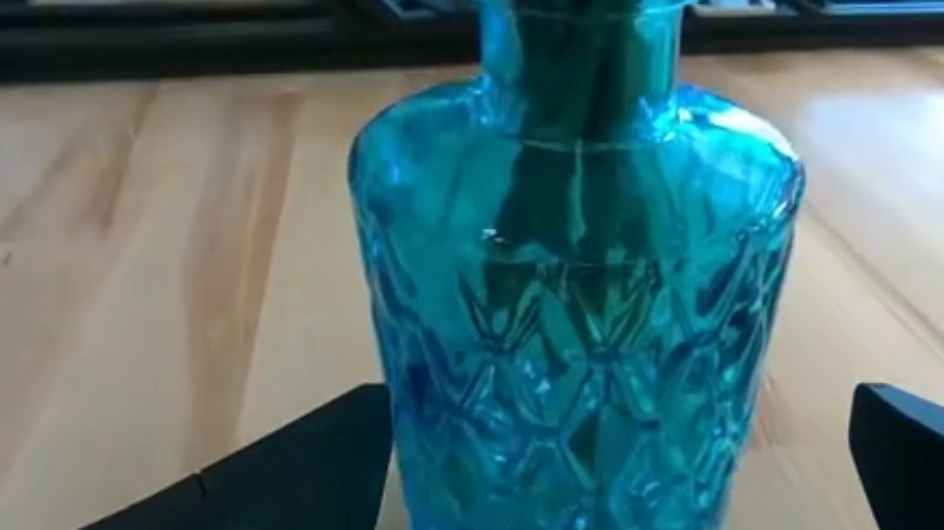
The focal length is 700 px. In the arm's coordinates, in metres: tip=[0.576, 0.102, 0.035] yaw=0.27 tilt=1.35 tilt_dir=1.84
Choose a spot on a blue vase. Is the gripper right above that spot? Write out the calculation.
Blue vase: at (579, 195)
Spot straight below the gripper: (640, 418)
Offset right in the image ~ -0.011 m
Offset up in the image ~ -0.005 m (measured in the arm's xy plane; from this camera angle, the point appears above the landing spot)
Image right, in the arm's axes = (cos(yaw), sin(yaw)) = (cos(0.27), sin(0.27)) = (0.964, 0.267)
Image up, in the arm's axes = (-sin(yaw), cos(yaw)) = (-0.267, 0.964)
Move = offset right * image right + offset up * image up = -0.011 * (0.964, 0.267) + (-0.005) * (-0.267, 0.964) = (-0.009, -0.008) m
New position = tip + move = (0.576, 0.102) + (-0.009, -0.008) = (0.567, 0.094) m
Distance to move = sqrt((-0.009)**2 + (-0.008)**2) = 0.012 m
Lined up (within 0.02 m)? 0.012 < 0.02, so yes
